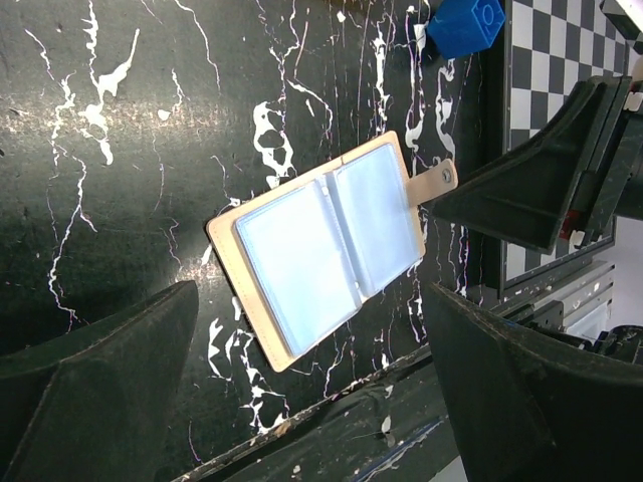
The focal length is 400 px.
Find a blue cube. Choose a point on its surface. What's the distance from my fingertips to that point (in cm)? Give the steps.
Where the fingertips would meet: at (309, 292), depth ≈ 14.9 cm
Blue cube: at (465, 27), depth ≈ 27.8 cm
Ahead = object depth - fingertip depth = 27.8 - 14.9 = 12.9 cm
Right of the fingertips ≈ 11.0 cm
Down from the fingertips ≈ -17.3 cm
Total distance = √(ahead² + right² + down²) = √(12.9² + 11.0² + (-17.3)²) = 24.2 cm
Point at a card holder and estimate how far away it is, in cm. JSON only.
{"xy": [291, 238], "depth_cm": 24.2}
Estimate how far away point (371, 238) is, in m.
0.280
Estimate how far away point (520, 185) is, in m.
0.240
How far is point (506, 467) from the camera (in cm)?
8.6
